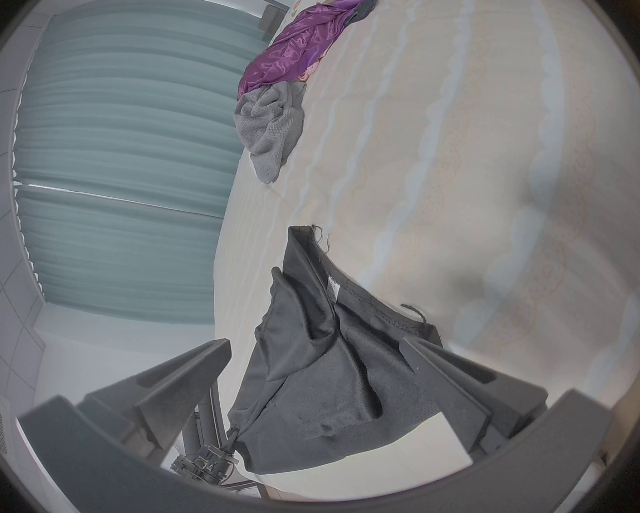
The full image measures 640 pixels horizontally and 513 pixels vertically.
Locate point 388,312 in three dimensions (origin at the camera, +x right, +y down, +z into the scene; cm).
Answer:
(4.7, 3.8, 12.2)

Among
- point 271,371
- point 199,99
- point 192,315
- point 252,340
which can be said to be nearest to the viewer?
point 271,371

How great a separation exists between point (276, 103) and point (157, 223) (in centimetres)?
170.7

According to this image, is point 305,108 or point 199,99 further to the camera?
point 199,99

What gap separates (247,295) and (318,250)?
295 mm

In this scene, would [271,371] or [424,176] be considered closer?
[424,176]

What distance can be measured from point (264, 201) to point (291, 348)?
0.316m

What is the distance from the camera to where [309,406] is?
15.2 centimetres

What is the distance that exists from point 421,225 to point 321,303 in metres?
0.107

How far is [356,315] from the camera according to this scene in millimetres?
144

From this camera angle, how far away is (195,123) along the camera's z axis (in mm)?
1012

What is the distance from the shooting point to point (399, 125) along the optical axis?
0.127 metres

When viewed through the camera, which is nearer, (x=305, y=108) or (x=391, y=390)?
(x=391, y=390)

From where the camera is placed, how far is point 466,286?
85 millimetres

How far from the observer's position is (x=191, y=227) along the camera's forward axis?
1.470 m

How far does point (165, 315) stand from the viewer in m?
1.867

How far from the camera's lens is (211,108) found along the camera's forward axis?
100.2 cm

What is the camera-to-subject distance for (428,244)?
107 mm

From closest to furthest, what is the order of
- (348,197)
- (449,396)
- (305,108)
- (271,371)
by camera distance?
(449,396) < (348,197) < (271,371) < (305,108)

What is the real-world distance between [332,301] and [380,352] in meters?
0.069

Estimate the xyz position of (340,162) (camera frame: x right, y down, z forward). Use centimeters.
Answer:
(2.3, -10.2, 18.8)

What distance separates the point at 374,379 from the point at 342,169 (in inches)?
7.47

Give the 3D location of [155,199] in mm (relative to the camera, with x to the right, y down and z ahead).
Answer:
(-1374, -469, 1179)
